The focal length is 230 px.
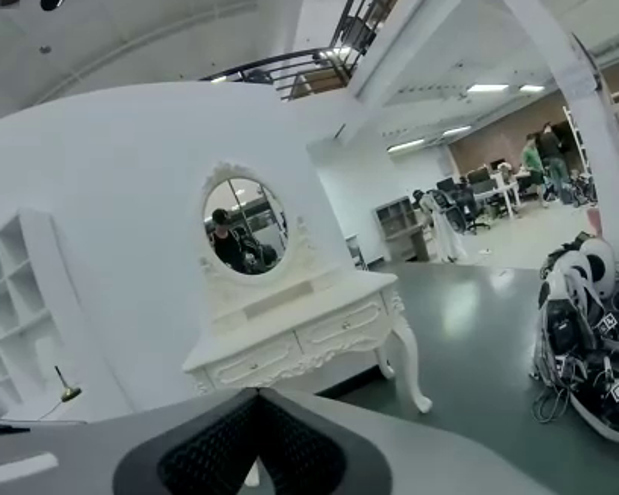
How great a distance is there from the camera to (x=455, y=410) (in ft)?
3.00

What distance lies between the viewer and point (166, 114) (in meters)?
1.13

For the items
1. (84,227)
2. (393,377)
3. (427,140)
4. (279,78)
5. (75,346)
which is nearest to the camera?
(75,346)

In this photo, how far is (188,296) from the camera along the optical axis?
112.1cm

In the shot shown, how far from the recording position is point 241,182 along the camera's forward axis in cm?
126.7

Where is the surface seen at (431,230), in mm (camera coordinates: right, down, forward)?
(2160, -330, 3990)

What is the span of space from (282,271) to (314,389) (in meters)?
0.79

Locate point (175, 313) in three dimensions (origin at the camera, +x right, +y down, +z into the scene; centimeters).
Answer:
(-74.1, 36.5, 109.7)

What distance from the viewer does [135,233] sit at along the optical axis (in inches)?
41.96

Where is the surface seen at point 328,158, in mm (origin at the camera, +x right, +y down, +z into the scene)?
(381, -1640, 4223)

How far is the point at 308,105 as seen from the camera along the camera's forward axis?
3.02 m

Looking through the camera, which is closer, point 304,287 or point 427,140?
point 304,287

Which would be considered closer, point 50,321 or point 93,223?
point 50,321

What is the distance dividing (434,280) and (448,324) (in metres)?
1.09

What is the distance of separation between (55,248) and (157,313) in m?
0.82

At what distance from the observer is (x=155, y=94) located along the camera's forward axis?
1.12 m

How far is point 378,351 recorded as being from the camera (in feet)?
4.30

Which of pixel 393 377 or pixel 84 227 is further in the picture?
pixel 393 377

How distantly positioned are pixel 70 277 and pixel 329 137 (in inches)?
171.81

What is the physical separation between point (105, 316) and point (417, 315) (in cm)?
246.9

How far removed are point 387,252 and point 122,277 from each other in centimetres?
417.2

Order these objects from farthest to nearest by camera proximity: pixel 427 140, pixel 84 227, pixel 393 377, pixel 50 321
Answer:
1. pixel 427 140
2. pixel 393 377
3. pixel 84 227
4. pixel 50 321

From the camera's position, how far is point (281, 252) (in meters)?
1.32
